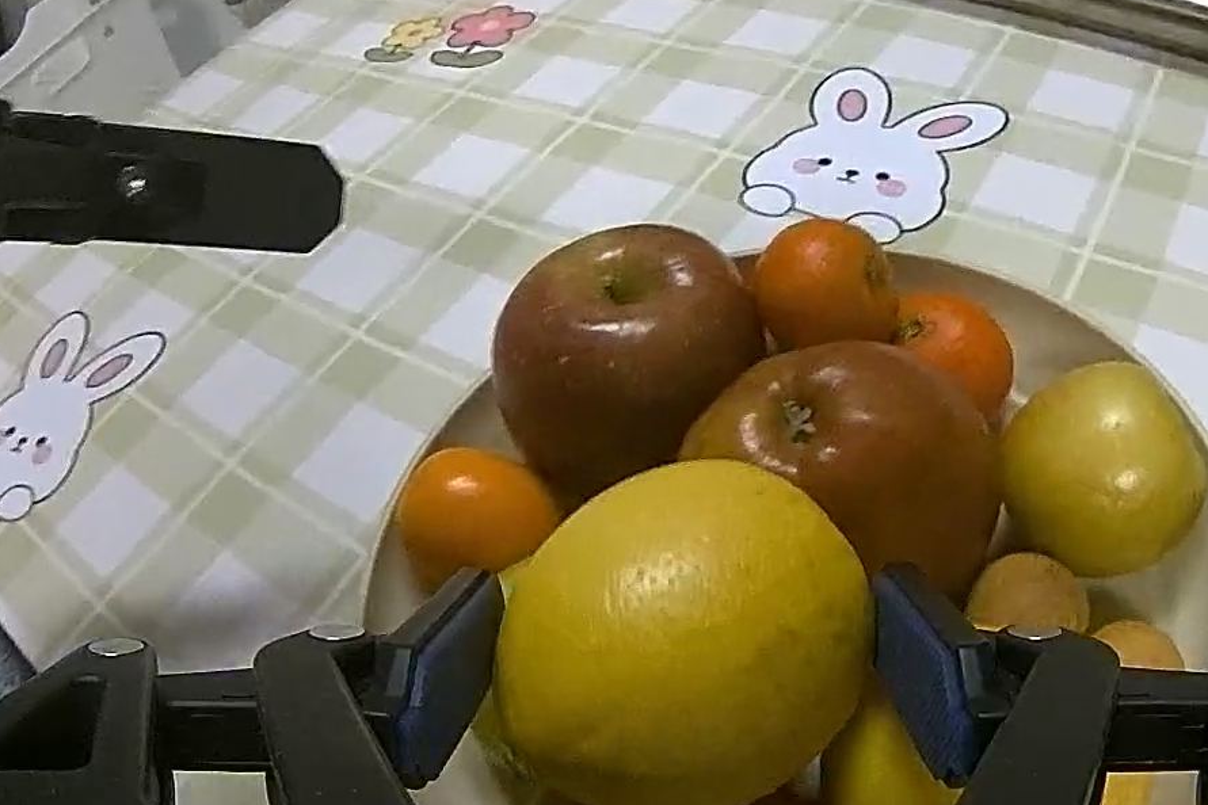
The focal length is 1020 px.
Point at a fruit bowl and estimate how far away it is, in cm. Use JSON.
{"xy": [1196, 595], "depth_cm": 20.1}
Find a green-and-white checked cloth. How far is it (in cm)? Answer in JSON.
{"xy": [1189, 216], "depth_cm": 30.7}
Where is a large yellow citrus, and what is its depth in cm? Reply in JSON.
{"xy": [683, 638], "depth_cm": 12.0}
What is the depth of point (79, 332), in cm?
35.4
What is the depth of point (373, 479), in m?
0.282
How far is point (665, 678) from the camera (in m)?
0.119
